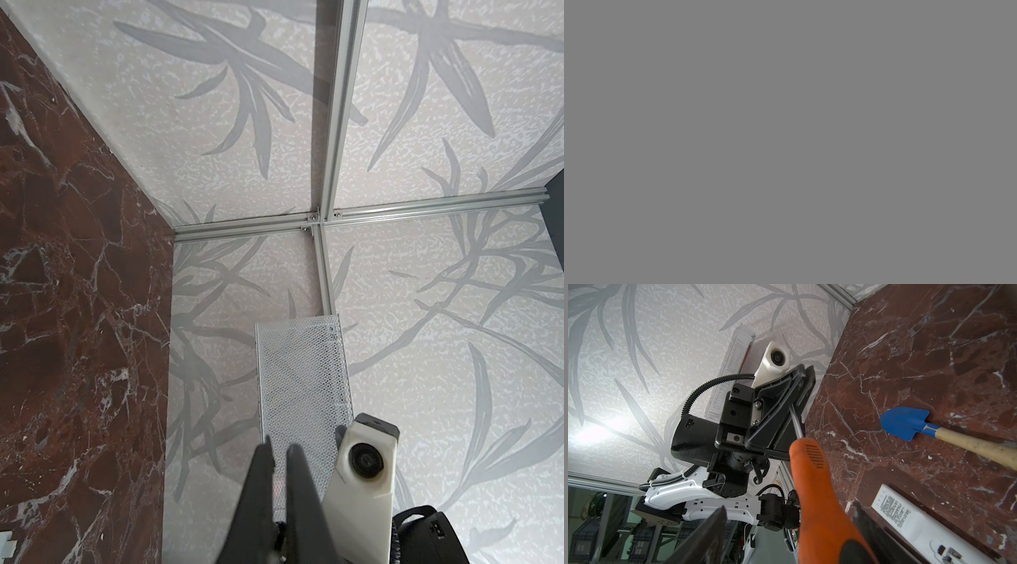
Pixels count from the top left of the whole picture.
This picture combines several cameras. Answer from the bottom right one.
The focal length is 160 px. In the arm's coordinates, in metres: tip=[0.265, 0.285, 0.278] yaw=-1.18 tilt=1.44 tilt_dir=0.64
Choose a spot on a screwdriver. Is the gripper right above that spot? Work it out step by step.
Screwdriver: pixel (813, 478)
Where the gripper would land: (987, 557)
Error right in the image ≈ 0.033 m (as if seen from straight overhead; perspective puts the point's pixel left of the landing spot)
Error up in the image ≈ 0.006 m
Image right, in the arm's axes = (cos(yaw), sin(yaw)) = (cos(-1.18), sin(-1.18)) = (0.381, -0.925)
Image up, in the arm's axes = (-sin(yaw), cos(yaw)) = (0.925, 0.381)
Move = error right × image right + error up × image up = 0.033 × (0.381, -0.925) + 0.006 × (0.925, 0.381) = (0.018, -0.028) m
Target = tip + move = (0.265, 0.285) + (0.018, -0.028) = (0.283, 0.257) m
Length of the move = √(0.018² + (-0.028)²) = 0.033 m
Lined up (within 0.02 m)? 0.033 ≥ 0.02, so no
